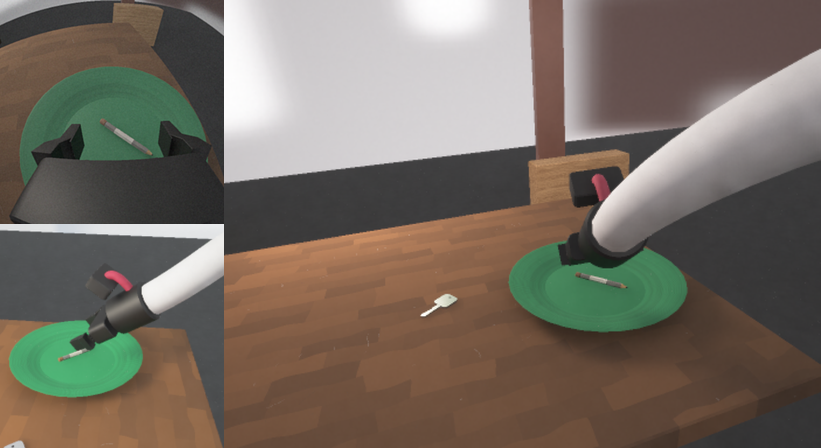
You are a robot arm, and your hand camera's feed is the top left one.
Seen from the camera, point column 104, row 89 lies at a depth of 21 centimetres.
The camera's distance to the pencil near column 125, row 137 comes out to 17 centimetres.
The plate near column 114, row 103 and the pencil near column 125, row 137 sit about 6 centimetres from each other.
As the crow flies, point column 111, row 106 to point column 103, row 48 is 17 centimetres.
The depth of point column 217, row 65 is 151 centimetres.
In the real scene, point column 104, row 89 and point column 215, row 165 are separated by 23 centimetres, point to point.
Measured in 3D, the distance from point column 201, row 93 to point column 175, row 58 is 59 centimetres.
